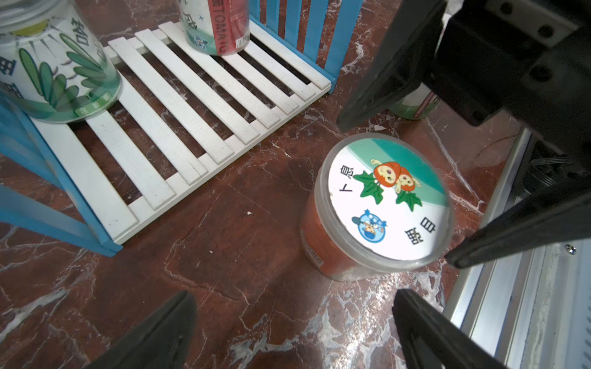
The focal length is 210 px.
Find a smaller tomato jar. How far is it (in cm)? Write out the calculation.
Position in the image: (376, 226)
Edges: (359, 134), (386, 273)
Span in pixels = √((386 - 359)² + (273 - 134)²) = 142 px
Real span ≈ 8.2 cm
Distance from the camera = focal length · real span / span in pixels = 210 · 8.2 / 142 = 12.1 cm
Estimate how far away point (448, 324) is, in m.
0.069
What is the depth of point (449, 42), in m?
0.130
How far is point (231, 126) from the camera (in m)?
0.214
